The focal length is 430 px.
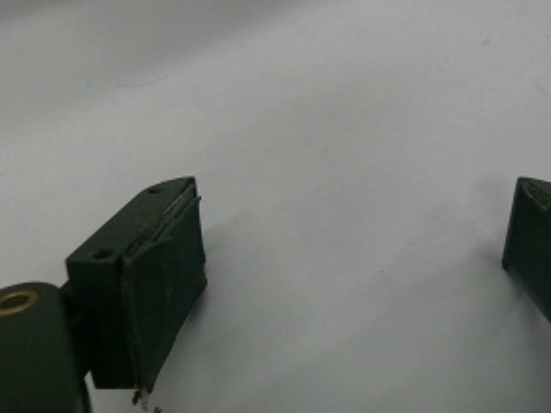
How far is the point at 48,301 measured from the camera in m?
0.066

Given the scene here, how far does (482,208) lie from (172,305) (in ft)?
0.262

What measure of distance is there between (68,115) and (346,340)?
105 mm

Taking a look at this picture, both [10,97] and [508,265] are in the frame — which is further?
[10,97]

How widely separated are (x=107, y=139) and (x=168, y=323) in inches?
2.82

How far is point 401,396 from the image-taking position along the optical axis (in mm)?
90

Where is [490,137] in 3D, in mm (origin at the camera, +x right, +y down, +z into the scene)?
(62, -20, 117)

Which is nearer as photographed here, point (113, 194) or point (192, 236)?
point (192, 236)

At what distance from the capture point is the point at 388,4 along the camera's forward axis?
0.146 metres

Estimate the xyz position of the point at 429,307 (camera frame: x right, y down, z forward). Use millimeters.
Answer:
(37, 24, 98)

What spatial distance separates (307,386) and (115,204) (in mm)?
69

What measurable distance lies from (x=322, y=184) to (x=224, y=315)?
0.042m

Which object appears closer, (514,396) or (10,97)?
(514,396)

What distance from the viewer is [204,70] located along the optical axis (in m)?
0.140

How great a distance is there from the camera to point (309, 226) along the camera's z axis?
111 millimetres

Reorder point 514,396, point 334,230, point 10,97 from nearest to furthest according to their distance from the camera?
point 514,396 < point 334,230 < point 10,97

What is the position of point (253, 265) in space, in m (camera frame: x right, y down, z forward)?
(-0.005, 0.015, 0.108)

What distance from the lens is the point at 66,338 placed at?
59mm

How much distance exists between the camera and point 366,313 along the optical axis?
0.326 feet

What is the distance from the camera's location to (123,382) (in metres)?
0.069

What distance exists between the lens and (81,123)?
0.440ft

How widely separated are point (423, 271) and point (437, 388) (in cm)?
2.7

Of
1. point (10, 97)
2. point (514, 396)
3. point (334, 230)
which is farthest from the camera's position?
point (10, 97)
